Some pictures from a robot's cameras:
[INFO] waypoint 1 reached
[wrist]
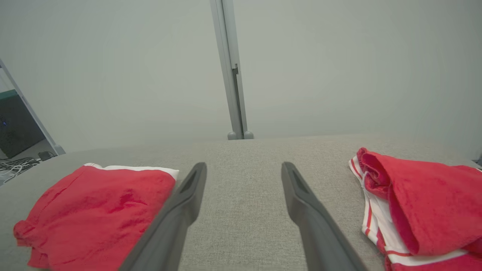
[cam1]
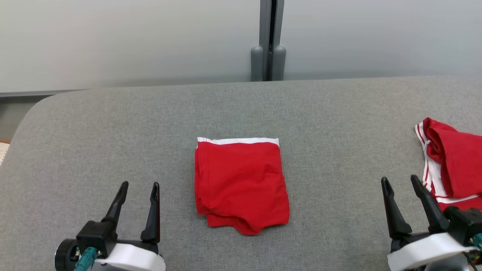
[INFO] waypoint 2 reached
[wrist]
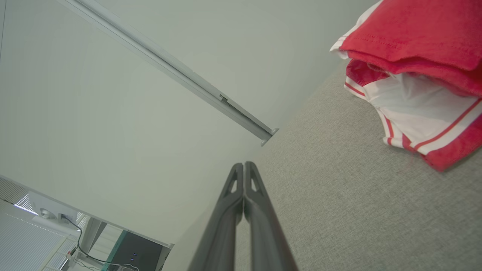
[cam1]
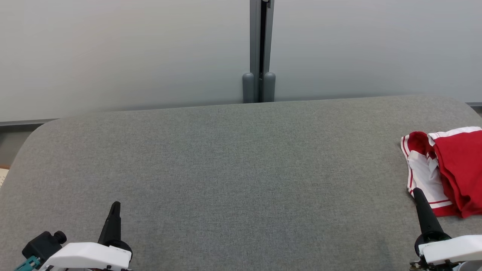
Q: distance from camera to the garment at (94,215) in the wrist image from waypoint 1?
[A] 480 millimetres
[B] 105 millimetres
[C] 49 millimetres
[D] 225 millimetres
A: D
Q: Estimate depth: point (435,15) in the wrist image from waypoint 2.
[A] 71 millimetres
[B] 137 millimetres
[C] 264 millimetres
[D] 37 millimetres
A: B
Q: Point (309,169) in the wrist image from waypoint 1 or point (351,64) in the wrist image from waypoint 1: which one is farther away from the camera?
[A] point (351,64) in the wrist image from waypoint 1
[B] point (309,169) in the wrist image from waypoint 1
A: A
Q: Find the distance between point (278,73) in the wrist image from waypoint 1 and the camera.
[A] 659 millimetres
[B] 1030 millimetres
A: A
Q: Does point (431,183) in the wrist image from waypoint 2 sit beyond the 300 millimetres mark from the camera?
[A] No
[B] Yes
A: A
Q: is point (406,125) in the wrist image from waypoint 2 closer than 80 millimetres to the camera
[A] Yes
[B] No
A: B
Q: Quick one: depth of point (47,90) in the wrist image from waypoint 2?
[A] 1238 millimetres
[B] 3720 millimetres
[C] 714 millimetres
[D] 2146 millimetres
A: C
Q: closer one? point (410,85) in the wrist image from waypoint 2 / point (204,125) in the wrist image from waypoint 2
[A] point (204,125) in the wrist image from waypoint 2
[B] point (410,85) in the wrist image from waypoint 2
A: B
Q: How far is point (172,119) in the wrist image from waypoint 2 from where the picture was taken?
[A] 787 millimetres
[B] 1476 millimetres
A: A
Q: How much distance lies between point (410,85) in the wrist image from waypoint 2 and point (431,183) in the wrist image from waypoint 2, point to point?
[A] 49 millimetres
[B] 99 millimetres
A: B
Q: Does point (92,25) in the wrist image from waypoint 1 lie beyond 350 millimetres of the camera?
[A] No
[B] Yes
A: B
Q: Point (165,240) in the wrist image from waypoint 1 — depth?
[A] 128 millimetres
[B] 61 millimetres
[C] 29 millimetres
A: B
